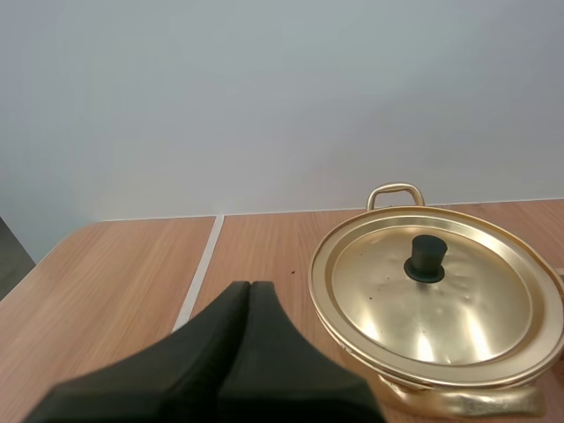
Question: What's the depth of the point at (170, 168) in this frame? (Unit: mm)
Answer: About 447 mm

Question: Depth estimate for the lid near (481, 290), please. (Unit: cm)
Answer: About 23.4 cm

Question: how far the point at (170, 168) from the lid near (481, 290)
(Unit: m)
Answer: About 0.374 m

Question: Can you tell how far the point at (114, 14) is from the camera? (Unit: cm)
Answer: About 34.7 cm

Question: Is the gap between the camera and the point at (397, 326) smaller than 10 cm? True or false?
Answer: False

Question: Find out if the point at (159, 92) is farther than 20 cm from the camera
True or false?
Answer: True

